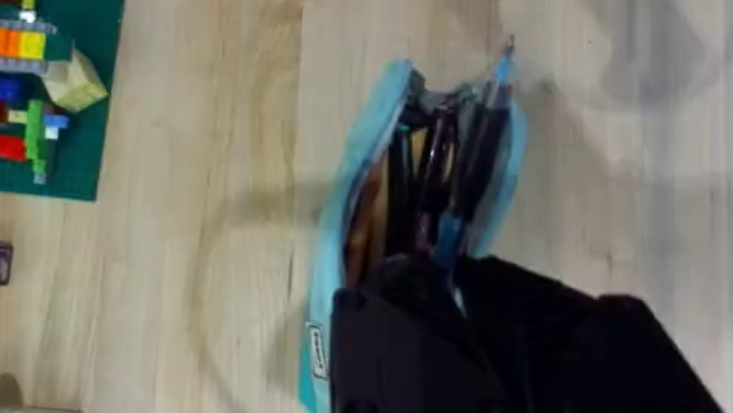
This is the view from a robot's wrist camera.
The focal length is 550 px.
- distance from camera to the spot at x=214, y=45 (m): 0.396
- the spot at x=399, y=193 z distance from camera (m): 0.343
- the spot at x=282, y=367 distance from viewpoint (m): 0.368
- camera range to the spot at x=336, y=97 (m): 0.388
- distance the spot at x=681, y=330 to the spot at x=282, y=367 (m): 0.259
